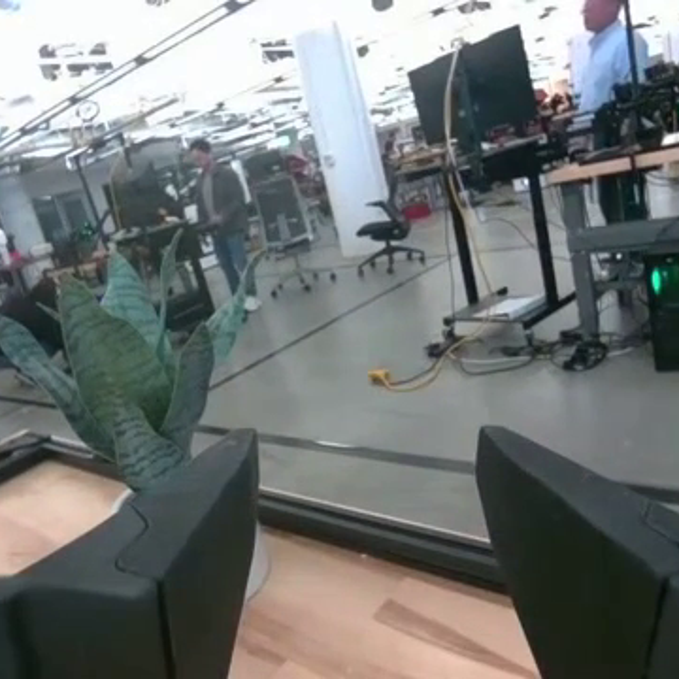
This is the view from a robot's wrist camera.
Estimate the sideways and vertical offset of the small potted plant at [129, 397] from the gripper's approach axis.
4.7 in left / 4.1 in down.
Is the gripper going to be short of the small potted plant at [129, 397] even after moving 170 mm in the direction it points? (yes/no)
Yes.
